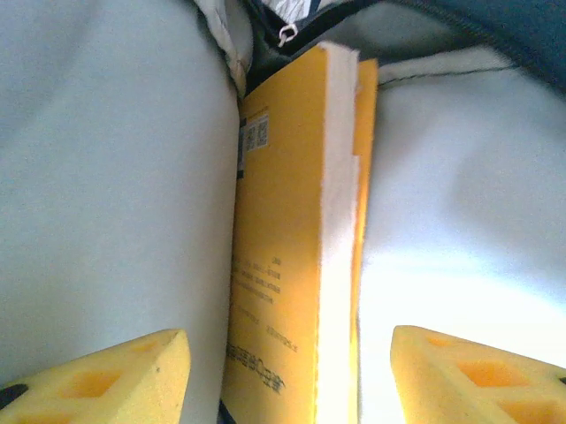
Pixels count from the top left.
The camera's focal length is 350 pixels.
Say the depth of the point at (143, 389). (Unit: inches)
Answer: Approx. 2.6 inches
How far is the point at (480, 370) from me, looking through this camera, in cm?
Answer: Approx. 7.1 centimetres
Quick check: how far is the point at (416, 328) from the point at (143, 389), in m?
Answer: Approx. 0.064 metres
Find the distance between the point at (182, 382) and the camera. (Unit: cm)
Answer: Approx. 9.0 centimetres
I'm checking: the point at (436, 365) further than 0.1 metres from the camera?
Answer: No
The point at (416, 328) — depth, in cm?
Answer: Approx. 8.7 centimetres
